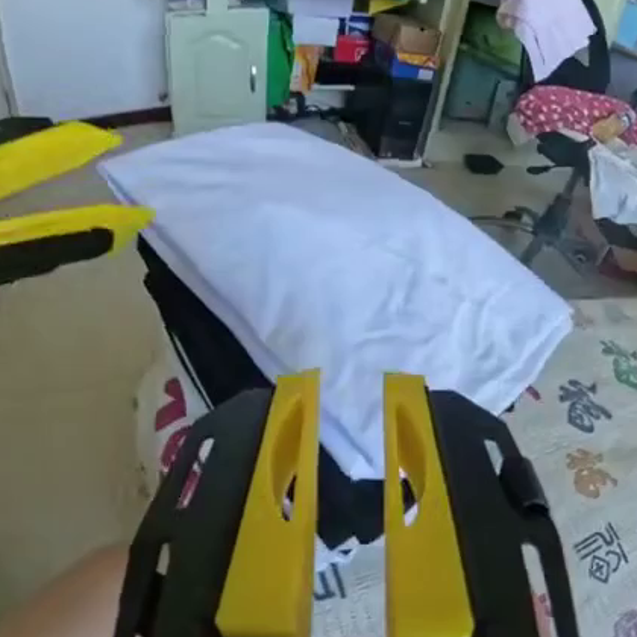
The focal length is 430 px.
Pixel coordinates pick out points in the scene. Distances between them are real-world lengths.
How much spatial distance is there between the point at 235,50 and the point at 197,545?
2044mm

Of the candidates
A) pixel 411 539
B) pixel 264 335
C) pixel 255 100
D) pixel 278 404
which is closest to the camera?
pixel 411 539

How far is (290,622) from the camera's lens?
54 mm

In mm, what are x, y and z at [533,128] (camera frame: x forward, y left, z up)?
(1091, -601, 567)

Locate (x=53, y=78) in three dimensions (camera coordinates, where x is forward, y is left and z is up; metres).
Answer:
(2.041, 1.523, 1.431)

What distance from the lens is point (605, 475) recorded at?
1.367ft

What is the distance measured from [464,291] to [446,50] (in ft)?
6.655

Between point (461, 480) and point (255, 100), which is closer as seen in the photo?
point (461, 480)

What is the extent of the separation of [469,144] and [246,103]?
1.247 meters

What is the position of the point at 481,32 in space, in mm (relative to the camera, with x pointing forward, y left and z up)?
(1823, -776, 1462)

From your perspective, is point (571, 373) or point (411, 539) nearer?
point (411, 539)

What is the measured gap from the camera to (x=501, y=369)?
0.832 ft

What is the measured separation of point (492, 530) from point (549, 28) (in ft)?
5.247

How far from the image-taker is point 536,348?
26.2 centimetres

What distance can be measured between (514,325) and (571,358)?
37.6 cm

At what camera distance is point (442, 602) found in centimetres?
5.5

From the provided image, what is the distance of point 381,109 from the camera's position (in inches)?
78.83

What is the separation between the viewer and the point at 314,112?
95.33 inches

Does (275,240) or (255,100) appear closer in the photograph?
(275,240)

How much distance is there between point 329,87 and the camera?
2.243 metres

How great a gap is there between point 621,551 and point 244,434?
0.482m

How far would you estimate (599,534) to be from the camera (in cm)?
36.1

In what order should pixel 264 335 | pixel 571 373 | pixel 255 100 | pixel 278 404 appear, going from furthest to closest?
1. pixel 255 100
2. pixel 571 373
3. pixel 264 335
4. pixel 278 404
